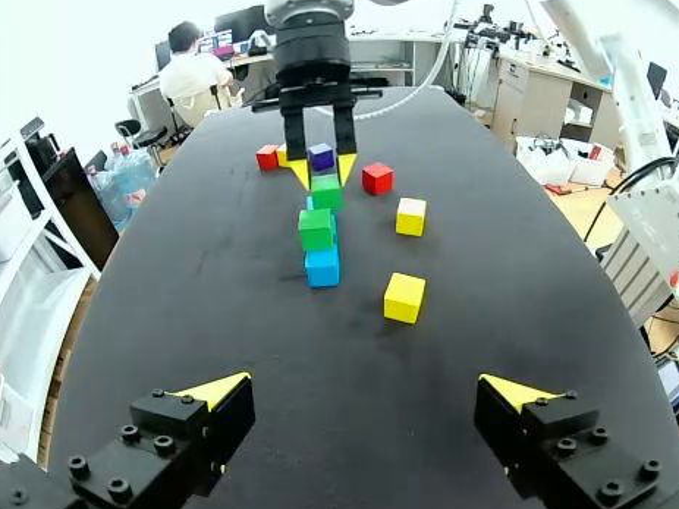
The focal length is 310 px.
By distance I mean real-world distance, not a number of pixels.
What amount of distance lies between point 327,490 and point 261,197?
380 millimetres

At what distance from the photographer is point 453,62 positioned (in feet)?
7.465

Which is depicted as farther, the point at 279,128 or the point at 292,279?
the point at 279,128

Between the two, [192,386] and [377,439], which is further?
[192,386]

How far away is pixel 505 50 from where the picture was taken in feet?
5.330

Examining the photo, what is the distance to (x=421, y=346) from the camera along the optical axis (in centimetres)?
25.6

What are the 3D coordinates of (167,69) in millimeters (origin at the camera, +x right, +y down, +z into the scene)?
(-1242, -1312, 1656)

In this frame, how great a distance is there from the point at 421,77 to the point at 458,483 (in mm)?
3056

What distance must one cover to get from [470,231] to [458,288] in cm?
9.5

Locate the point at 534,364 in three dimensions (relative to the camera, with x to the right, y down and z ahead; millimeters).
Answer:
(175, 99, 225)

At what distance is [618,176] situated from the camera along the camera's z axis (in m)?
1.809

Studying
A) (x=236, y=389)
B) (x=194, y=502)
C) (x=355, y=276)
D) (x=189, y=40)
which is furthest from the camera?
(x=189, y=40)

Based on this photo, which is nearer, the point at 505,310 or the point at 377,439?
the point at 377,439

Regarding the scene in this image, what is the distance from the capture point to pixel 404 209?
0.344 m

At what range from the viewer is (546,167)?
161.6 cm

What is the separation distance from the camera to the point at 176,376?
9.88 inches

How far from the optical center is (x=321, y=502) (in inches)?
6.73

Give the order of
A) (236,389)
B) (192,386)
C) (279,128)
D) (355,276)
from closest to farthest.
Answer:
(236,389), (192,386), (355,276), (279,128)

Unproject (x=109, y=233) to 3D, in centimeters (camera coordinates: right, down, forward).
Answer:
(-150.4, -14.8, 159.8)

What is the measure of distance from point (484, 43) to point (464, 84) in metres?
0.538

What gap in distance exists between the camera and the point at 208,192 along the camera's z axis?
46.8 cm

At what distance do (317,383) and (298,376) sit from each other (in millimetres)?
18

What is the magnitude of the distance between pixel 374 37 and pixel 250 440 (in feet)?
9.001
